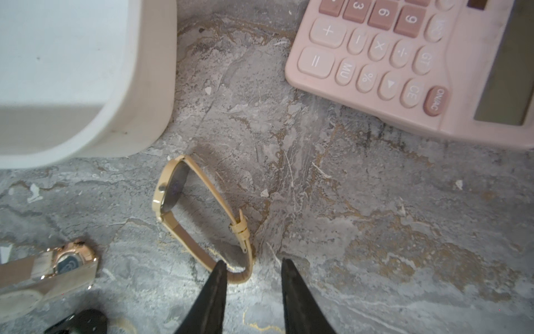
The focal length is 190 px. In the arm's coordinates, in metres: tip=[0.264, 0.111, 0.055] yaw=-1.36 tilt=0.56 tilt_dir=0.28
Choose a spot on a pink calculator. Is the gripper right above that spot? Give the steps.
Pink calculator: pixel (431, 64)
Where the gripper would land: (259, 243)
Error right in the image ~ 0.109 m
Error up in the image ~ 0.114 m
Image right, in the arm's axes = (cos(yaw), sin(yaw)) = (cos(-1.36), sin(-1.36)) = (0.209, -0.978)
Image up, in the arm's axes = (-sin(yaw), cos(yaw)) = (0.978, 0.209)
Move = error right * image right + error up * image up = 0.109 * (0.209, -0.978) + 0.114 * (0.978, 0.209) = (0.134, -0.083) m
Target = tip + move = (0.264, 0.111) + (0.134, -0.083) = (0.398, 0.028) m
Distance to move = sqrt(0.134**2 + (-0.083)**2) = 0.158 m
Lined up (within 0.02 m)? 0.158 >= 0.02, so no
